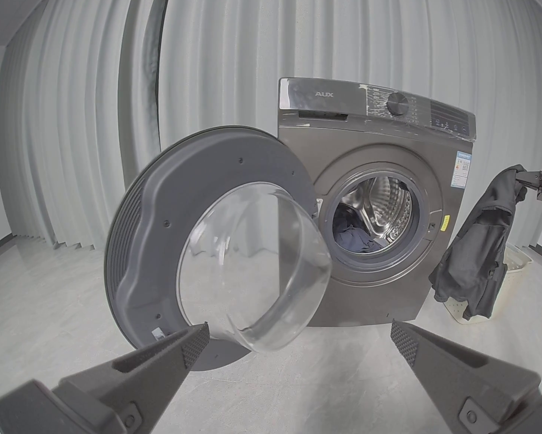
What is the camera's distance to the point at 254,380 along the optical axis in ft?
1.649

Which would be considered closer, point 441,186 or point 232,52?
point 441,186

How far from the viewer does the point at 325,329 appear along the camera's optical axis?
0.681 meters

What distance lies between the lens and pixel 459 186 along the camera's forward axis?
16.65 inches

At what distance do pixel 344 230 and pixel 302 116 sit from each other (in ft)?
1.755

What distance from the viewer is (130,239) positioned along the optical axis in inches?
7.63

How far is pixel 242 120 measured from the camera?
3.124 ft

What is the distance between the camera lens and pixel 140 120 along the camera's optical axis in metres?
0.899

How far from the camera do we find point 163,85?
861 mm

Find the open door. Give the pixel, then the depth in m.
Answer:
[213, 241], 0.245 m

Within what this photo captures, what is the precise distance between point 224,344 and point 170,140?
1.046 metres

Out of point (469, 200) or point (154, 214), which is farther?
point (469, 200)

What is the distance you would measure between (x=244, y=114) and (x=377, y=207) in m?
0.795

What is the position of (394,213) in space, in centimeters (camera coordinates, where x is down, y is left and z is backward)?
(-2.2, -55.8, -77.2)

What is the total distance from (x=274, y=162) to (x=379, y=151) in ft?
1.023

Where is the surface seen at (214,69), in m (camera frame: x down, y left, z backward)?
(-0.747, 0.305, -0.847)

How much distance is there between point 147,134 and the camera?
944mm

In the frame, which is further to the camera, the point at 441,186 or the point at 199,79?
the point at 199,79
